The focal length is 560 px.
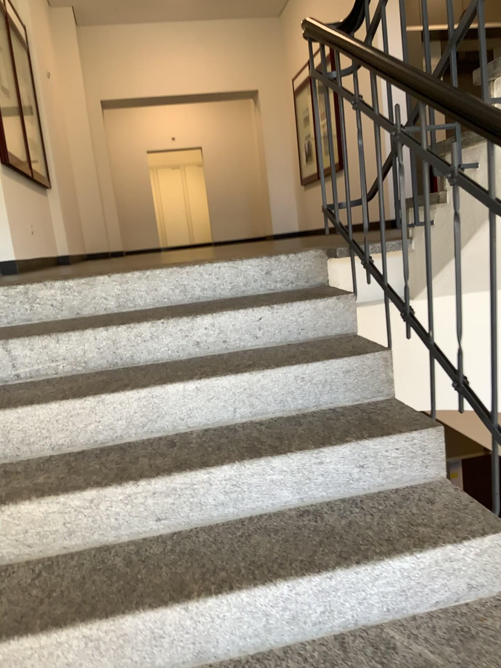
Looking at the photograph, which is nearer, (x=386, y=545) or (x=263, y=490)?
(x=386, y=545)

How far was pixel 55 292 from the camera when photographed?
220 centimetres

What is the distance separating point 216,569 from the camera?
127 centimetres

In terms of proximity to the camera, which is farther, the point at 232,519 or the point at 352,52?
the point at 352,52

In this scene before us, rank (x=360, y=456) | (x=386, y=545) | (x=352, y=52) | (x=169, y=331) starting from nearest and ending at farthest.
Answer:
(x=386, y=545) → (x=360, y=456) → (x=352, y=52) → (x=169, y=331)

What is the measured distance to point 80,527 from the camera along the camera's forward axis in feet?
4.61

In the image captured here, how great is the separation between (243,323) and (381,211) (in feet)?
2.03

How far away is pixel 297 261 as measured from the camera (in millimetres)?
2359

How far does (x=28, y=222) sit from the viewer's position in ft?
14.8

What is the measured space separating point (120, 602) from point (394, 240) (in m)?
1.64

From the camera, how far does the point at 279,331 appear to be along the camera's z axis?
204 centimetres

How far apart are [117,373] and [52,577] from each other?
2.34 ft

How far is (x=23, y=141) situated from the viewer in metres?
4.41

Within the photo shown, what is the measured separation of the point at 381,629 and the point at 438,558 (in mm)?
201

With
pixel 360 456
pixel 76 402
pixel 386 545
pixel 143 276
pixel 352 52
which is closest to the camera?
pixel 386 545

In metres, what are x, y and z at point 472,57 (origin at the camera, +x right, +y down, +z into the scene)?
(0.66, -0.80, 1.66)

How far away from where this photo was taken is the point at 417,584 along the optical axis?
1269 millimetres

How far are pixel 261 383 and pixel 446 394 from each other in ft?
3.04

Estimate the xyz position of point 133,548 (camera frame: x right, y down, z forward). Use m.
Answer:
(-0.29, 0.55, 1.39)

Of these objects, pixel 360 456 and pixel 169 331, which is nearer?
pixel 360 456

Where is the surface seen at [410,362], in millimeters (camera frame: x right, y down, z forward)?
(701, 158, 2447)

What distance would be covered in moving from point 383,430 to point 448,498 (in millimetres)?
242

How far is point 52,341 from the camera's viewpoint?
1.93 meters
